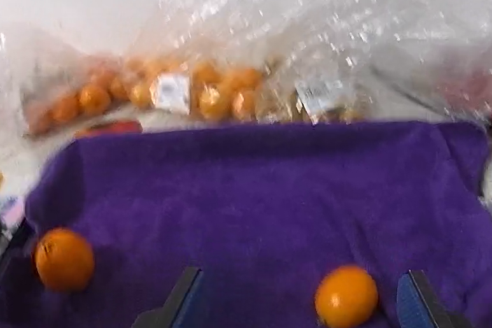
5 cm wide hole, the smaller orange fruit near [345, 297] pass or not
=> yes
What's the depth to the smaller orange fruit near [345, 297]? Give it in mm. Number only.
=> 202
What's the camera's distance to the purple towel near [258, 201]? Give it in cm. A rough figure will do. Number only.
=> 30
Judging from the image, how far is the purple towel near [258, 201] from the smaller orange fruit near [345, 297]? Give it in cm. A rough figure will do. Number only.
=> 12
